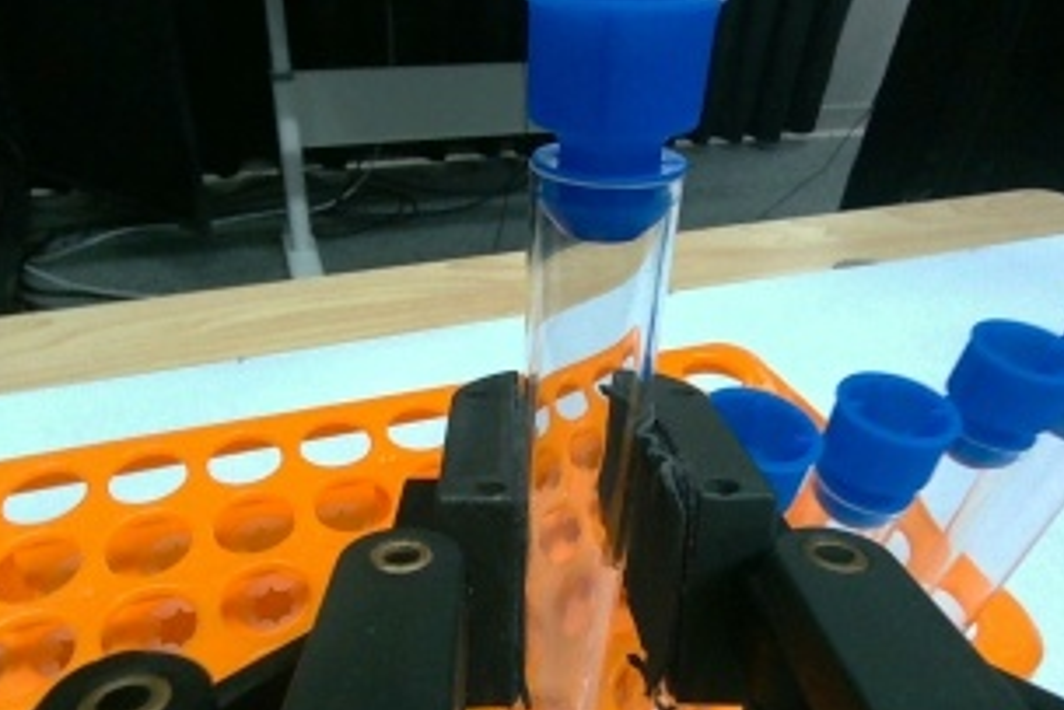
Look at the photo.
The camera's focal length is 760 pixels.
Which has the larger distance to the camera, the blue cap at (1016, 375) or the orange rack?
The orange rack
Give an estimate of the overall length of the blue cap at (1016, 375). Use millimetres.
23 mm
